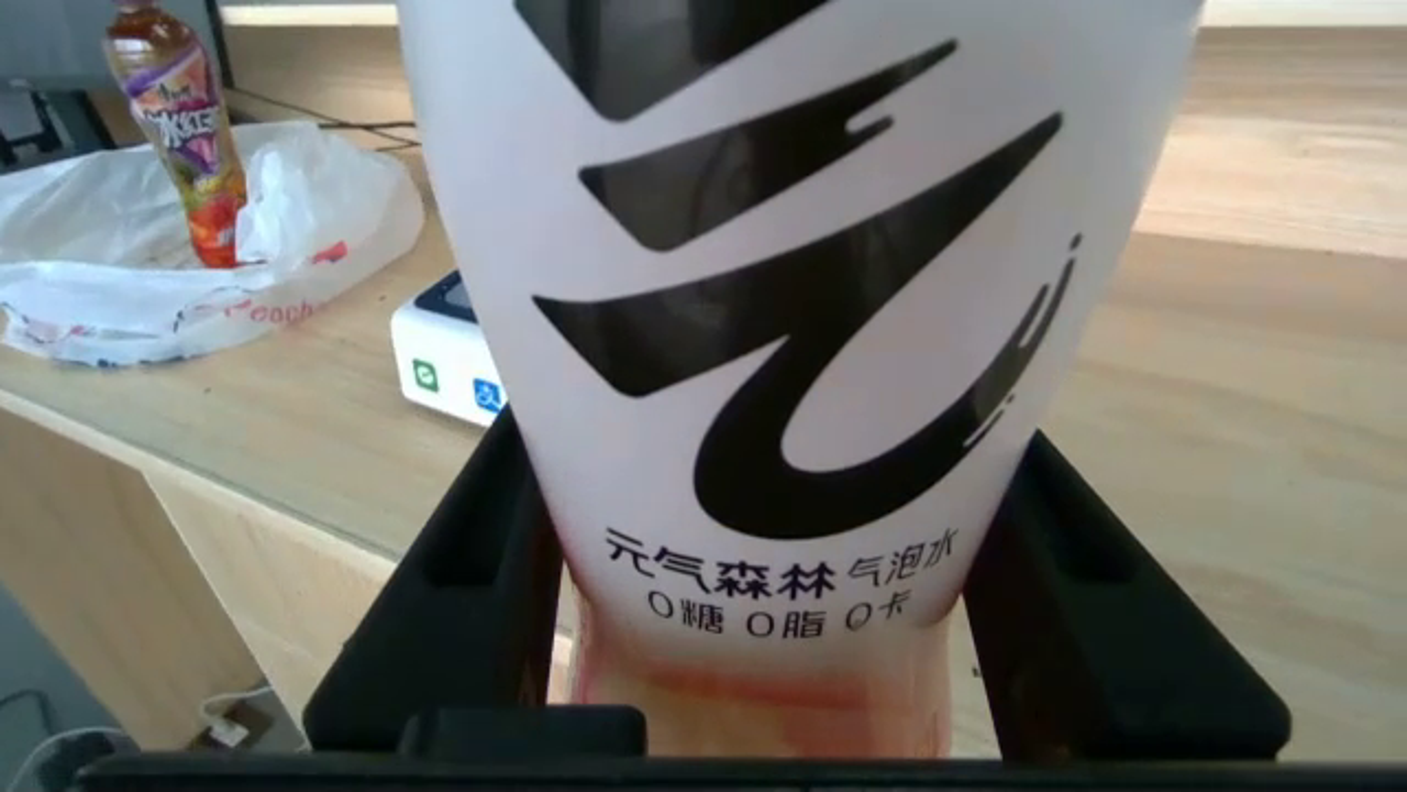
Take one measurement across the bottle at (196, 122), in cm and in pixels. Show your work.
True size ≈ 5.6 cm
Endpoints: (153, 143), (225, 110)
Apparent size = √((225 − 153)² + (143 − 110)²) = 79 px
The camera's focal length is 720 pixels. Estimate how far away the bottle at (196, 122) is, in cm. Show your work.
Distance from the camera = focal length × true size / apparent size = 720 × 5.6 / 79 = 51.0 cm
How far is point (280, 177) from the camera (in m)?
0.475
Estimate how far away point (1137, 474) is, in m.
0.330
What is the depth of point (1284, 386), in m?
0.379
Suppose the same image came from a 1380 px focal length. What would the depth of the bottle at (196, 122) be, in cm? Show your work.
Distance from the camera = focal length × true size / apparent size = 1380 × 5.6 / 79 = 97.8 cm
